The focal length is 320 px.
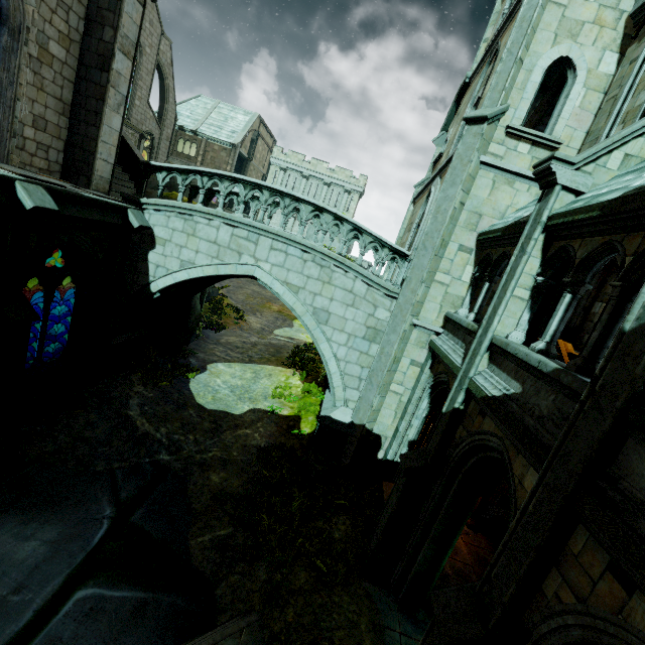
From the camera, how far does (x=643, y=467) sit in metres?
2.97

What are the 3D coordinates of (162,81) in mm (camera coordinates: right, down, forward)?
(-16732, -25283, 33781)

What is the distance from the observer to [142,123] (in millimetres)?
32844

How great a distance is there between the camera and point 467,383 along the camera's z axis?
6422 millimetres

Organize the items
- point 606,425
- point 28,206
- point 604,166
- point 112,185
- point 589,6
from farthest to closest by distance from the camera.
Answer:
point 112,185 → point 589,6 → point 28,206 → point 604,166 → point 606,425

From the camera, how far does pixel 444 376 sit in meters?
8.46

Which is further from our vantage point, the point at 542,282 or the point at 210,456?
the point at 210,456

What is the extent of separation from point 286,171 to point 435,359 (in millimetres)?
43915

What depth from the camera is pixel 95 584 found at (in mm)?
6016

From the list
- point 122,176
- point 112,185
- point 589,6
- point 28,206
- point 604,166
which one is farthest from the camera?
point 122,176

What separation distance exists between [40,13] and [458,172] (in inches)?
455

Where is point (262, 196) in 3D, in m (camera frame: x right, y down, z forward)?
(-1.87, -3.94, 10.04)

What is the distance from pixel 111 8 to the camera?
9.21 m

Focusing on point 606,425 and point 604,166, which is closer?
point 606,425

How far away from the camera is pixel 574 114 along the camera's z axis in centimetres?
840

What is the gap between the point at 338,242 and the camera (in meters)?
45.7

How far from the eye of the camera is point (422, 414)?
9.61 meters

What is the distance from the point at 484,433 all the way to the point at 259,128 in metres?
53.9

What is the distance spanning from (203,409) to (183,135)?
45.5m

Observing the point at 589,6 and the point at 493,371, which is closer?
the point at 493,371

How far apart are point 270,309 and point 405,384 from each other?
69.1 feet

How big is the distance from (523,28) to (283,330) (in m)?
20.6

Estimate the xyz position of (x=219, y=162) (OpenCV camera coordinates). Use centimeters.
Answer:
(-1416, -2190, 4422)
